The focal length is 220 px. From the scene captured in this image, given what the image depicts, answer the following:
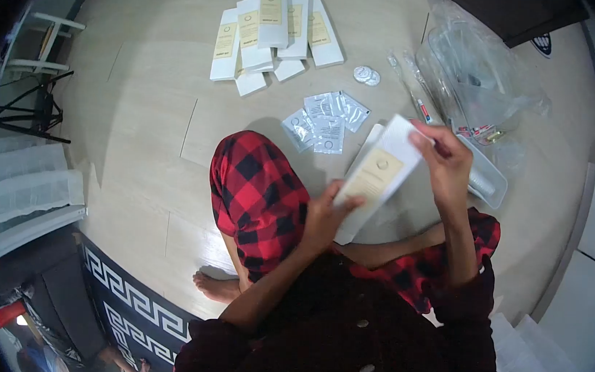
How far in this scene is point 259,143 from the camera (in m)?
0.40

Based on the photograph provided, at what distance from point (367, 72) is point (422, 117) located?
0.16 meters

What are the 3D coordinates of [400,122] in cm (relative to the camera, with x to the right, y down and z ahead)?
(12.1, -7.7, 23.7)

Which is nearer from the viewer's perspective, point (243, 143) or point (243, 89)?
point (243, 143)

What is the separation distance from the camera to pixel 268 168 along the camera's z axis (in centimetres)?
38.7

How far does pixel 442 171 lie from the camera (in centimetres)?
21.8

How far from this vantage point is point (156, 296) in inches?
22.99

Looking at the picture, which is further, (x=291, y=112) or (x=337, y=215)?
(x=291, y=112)

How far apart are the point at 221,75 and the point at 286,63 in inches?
5.60

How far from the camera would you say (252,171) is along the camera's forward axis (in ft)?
1.26

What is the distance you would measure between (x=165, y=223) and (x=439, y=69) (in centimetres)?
77.0

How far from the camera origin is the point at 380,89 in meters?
0.43

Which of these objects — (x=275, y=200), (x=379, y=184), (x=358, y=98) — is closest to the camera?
(x=379, y=184)

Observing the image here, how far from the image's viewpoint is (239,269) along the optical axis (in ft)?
1.50

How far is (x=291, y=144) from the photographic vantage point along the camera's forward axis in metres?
0.47

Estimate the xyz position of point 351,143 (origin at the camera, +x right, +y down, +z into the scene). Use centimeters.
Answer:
(11.3, -9.0, 45.6)

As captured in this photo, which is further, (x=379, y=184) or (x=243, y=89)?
(x=243, y=89)

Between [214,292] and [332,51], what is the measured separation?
61.6cm

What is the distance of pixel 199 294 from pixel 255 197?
1.396 ft

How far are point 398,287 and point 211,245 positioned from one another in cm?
45.4

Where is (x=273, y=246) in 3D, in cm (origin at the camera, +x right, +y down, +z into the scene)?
(-4.2, 10.3, 36.9)

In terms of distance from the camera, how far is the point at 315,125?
1.496 feet

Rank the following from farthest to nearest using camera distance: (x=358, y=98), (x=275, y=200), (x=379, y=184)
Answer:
1. (x=358, y=98)
2. (x=275, y=200)
3. (x=379, y=184)
